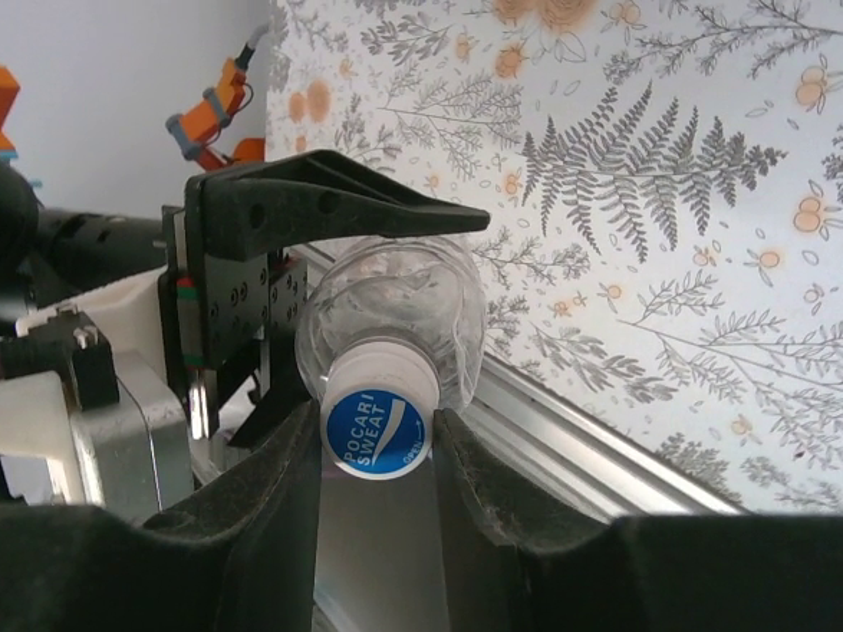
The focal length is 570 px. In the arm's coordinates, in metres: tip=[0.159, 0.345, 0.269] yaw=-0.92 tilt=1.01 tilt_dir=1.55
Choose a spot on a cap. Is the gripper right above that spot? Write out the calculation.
Cap: at (375, 437)
Going straight down, the gripper lands at: (753, 287)
Offset right in the image: about 0.011 m, ignoring height (the point only appears left of the landing spot because of the viewpoint)
Offset up in the image: about 0.001 m
Image right, in the arm's axes = (cos(yaw), sin(yaw)) = (cos(-0.92), sin(-0.92)) = (0.606, -0.796)
Image up, in the arm's axes = (-sin(yaw), cos(yaw)) = (0.796, 0.606)
Move = offset right * image right + offset up * image up = 0.011 * (0.606, -0.796) + 0.001 * (0.796, 0.606) = (0.007, -0.008) m
Goal = tip + move = (0.159, 0.345) + (0.007, -0.008) = (0.166, 0.337) m
Distance to move = sqrt(0.007^2 + (-0.008)^2) = 0.011 m
Lined up (within 0.02 m)? 0.011 < 0.02, so yes
